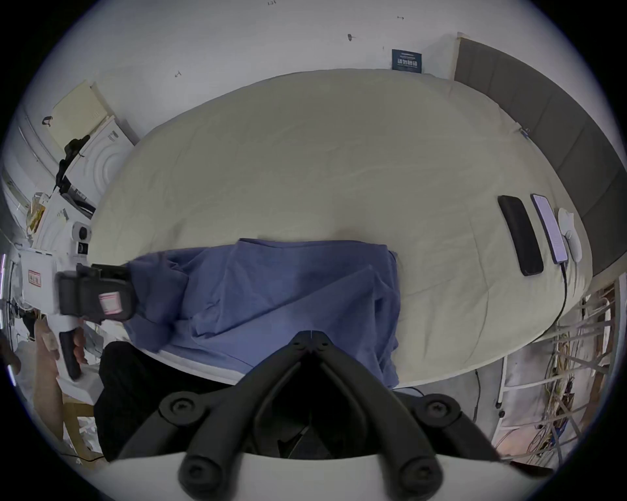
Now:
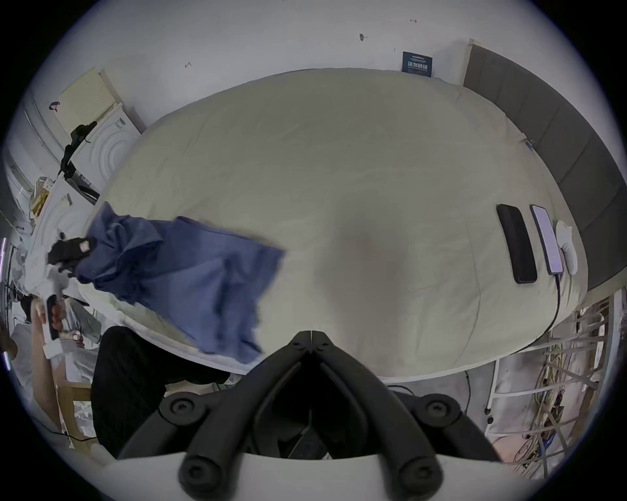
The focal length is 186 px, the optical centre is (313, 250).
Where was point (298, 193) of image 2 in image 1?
[292, 196]
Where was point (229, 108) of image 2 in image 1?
[219, 115]
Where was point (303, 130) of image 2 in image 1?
[295, 132]
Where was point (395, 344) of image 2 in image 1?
[403, 348]
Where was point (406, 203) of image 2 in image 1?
[405, 200]
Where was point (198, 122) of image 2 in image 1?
[189, 131]
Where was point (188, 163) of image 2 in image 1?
[180, 173]
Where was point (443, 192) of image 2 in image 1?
[442, 186]
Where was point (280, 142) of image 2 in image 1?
[271, 145]
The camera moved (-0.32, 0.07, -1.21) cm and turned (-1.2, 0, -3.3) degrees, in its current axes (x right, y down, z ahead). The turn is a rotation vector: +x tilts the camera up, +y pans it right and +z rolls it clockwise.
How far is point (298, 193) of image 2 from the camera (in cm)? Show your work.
Match in image 1: (292, 196)
Lens distortion: small
Without the rotation = (292, 196) rotated by (1.2, 0, 3.3) degrees = (295, 191)
Disparity in x = 295 - 298 = -3 px, too small to triangulate
Depth ~ 28.2 cm
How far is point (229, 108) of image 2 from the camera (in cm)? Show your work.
Match in image 1: (219, 115)
Lens distortion: too large to triangulate
Depth ~ 49.8 cm
